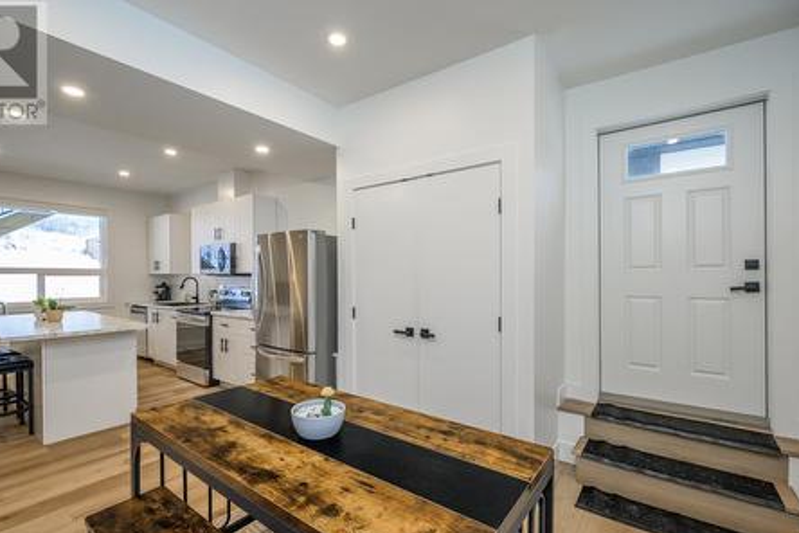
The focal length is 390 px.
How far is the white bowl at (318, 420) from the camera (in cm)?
135.5
